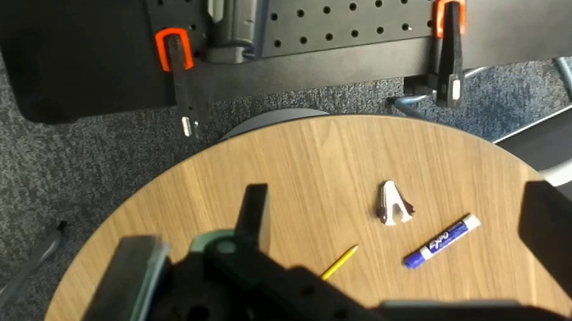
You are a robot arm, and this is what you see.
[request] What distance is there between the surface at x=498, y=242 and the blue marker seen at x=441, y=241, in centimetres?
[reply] 9.8 cm
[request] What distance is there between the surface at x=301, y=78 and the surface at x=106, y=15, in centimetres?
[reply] 19.1 cm
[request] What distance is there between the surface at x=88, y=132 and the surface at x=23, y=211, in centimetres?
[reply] 31.4 cm
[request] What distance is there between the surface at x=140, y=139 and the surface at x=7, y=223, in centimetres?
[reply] 46.8 cm
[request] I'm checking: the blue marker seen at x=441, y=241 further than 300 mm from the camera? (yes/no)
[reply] yes
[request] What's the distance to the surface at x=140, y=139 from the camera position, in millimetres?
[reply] 1348 mm
